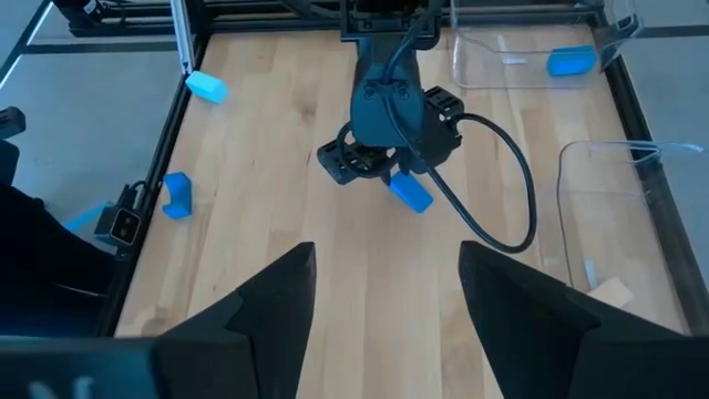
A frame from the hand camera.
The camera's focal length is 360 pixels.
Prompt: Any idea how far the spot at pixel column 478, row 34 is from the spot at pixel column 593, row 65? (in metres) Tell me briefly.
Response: 0.202 m or so.

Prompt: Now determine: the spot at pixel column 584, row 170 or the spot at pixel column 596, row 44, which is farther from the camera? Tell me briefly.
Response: The spot at pixel column 596, row 44, it's more distant.

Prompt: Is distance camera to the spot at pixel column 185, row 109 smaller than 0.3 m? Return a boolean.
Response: false

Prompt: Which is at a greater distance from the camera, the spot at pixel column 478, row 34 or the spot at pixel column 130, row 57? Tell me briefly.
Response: It's the spot at pixel column 130, row 57.

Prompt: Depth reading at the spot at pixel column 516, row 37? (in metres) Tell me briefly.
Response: Its depth is about 0.651 m.

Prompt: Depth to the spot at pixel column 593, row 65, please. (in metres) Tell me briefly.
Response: About 0.603 m from the camera.

